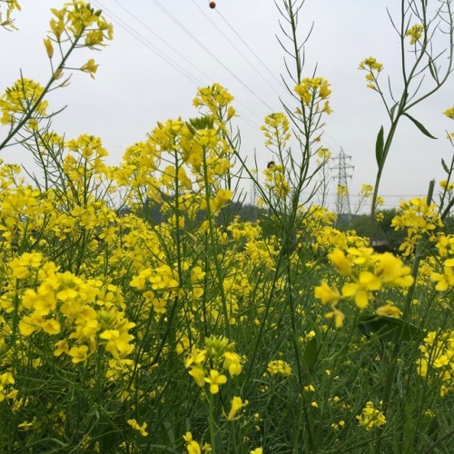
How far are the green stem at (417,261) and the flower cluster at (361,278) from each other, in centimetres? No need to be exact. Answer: Approx. 23 cm
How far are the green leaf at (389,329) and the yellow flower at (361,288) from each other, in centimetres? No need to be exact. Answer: Approx. 23 cm
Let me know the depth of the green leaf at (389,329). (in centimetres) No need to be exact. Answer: Approx. 68 cm
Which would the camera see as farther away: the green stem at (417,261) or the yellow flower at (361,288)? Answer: The green stem
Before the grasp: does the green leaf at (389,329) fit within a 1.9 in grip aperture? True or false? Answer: True
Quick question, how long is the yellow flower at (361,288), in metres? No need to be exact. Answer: Approx. 0.02 m
